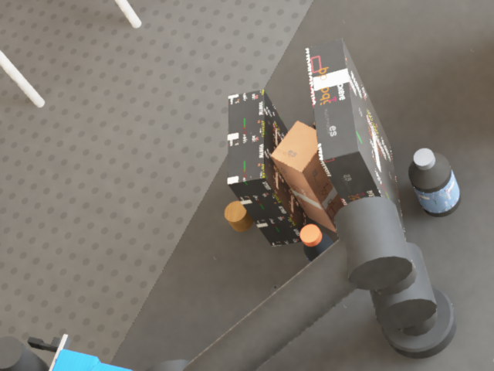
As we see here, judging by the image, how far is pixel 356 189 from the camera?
164.4 centimetres

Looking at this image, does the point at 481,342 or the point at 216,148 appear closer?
the point at 481,342

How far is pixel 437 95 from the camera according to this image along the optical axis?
1925 millimetres

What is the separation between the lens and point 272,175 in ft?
5.728

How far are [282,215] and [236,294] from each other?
16.4cm

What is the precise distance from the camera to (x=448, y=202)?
1.780 metres

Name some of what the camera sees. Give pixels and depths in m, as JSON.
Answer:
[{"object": "bottle", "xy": [434, 183], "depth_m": 1.731}]

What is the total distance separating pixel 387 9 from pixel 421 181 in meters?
0.440

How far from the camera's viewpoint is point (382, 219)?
1481 millimetres

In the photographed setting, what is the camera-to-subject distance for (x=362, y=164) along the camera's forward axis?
5.212 feet

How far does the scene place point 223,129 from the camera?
3.201 meters

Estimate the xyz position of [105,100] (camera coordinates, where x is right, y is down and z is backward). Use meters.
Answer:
(-0.419, -0.252, -3.403)

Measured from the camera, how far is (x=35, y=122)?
3454mm

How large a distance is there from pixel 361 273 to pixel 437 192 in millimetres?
323

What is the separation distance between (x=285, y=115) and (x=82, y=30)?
1.707 meters

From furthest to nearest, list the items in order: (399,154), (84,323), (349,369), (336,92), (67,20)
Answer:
(67,20) → (84,323) → (399,154) → (349,369) → (336,92)

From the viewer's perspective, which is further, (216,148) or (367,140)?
(216,148)

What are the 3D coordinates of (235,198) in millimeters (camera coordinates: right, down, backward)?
(-19, 22, -1961)
